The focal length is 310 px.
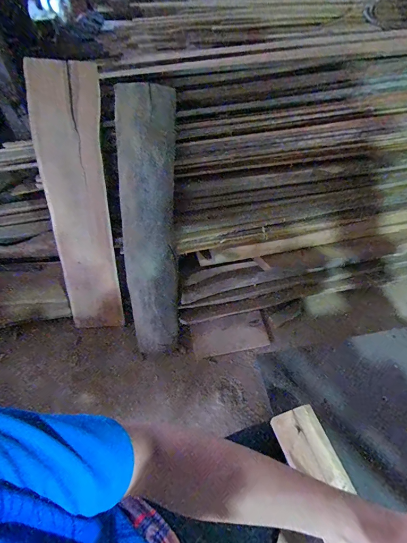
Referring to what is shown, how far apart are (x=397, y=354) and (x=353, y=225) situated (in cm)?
94.4

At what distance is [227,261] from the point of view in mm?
1357

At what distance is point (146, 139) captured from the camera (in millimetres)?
1091

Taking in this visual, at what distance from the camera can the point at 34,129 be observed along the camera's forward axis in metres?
0.986

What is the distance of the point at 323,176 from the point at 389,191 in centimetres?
30.6

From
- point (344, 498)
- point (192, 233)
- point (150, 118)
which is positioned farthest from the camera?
point (192, 233)

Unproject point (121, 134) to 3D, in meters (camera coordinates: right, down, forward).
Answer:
(-0.278, -0.469, 1.044)

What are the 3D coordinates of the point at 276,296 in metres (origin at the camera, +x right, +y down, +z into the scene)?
(0.342, 0.118, 1.433)

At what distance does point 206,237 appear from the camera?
1.322m

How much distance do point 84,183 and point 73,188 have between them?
5.0 cm

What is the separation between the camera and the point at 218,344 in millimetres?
1383

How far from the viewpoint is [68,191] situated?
1.324 meters

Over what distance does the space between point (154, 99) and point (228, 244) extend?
62.4 cm

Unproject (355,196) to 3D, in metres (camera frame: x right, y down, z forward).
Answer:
(0.688, -0.337, 1.382)

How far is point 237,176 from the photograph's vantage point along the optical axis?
1.333m

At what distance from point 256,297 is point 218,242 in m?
0.320

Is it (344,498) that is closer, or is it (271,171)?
(344,498)

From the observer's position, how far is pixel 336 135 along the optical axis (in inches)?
51.64

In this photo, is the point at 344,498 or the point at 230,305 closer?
the point at 344,498

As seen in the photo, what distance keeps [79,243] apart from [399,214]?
1.447m

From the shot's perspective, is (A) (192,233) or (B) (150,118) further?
(A) (192,233)

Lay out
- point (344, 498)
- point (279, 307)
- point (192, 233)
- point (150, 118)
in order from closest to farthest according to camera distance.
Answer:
point (344, 498), point (150, 118), point (192, 233), point (279, 307)

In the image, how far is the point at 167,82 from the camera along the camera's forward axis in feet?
3.477
